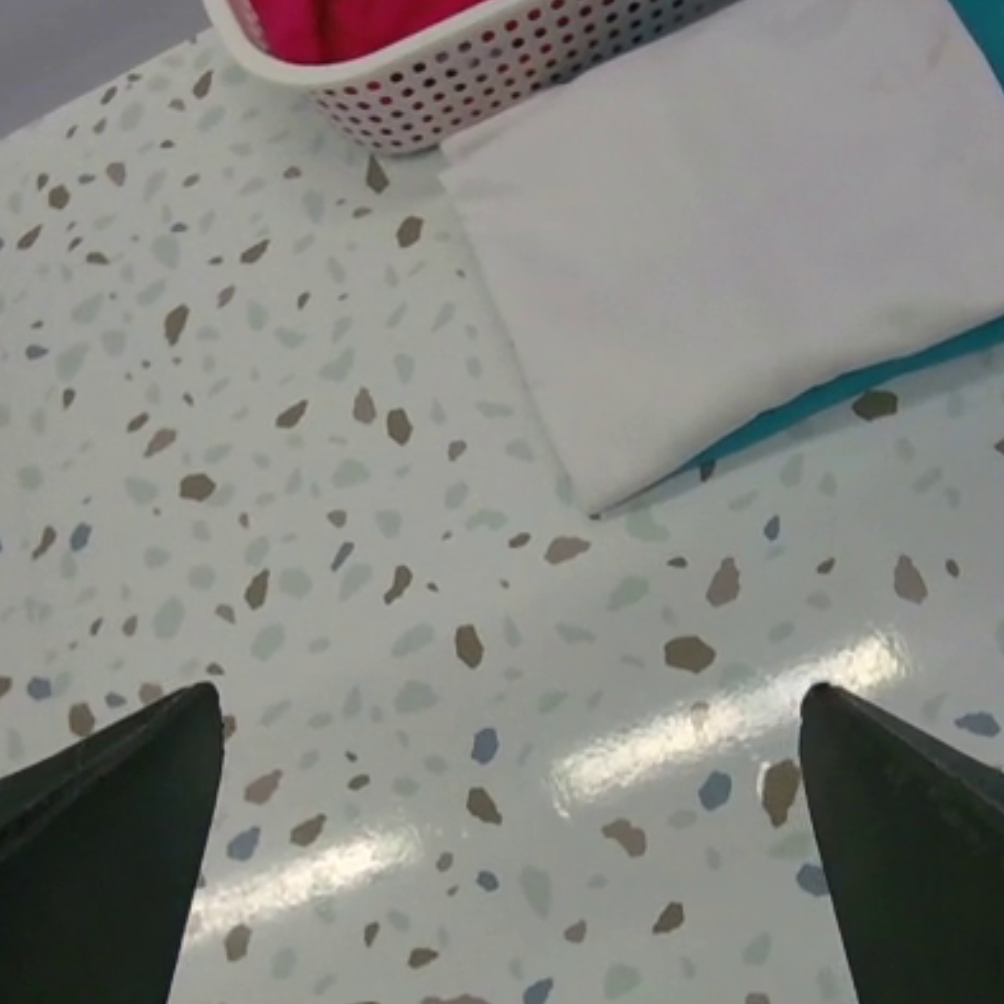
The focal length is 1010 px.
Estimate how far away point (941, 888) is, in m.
0.101
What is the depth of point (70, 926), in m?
0.099
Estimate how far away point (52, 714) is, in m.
0.499
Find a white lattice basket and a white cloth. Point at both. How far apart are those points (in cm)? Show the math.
White lattice basket: pixel (398, 100), depth ~ 48.0 cm
White cloth: pixel (793, 192), depth ~ 42.2 cm
Difference in the image plane ~ 18.7 cm
Depth difference = 48.0 - 42.2 = 5.8 cm
Straight-line distance = sqrt(difference in the image plane**2 + depth difference**2) = sqrt(18.7**2 + 5.8**2) = 19.6 cm
